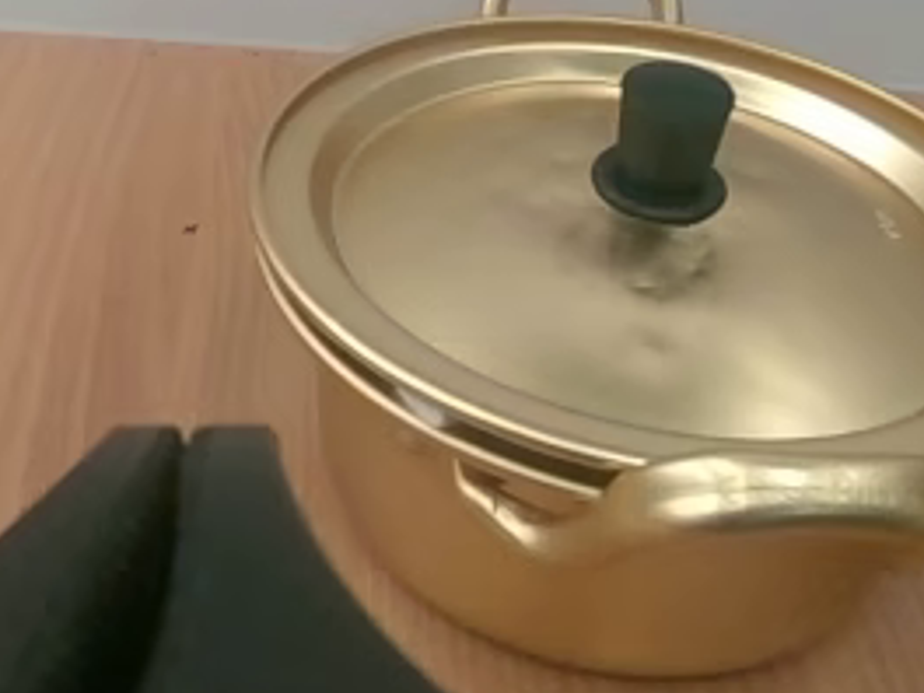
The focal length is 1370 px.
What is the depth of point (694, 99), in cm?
27.7
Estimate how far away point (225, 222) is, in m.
0.40
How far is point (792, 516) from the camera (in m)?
0.20
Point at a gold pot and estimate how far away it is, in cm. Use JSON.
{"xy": [670, 316], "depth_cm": 26.1}
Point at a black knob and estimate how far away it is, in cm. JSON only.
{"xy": [656, 176], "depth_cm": 28.1}
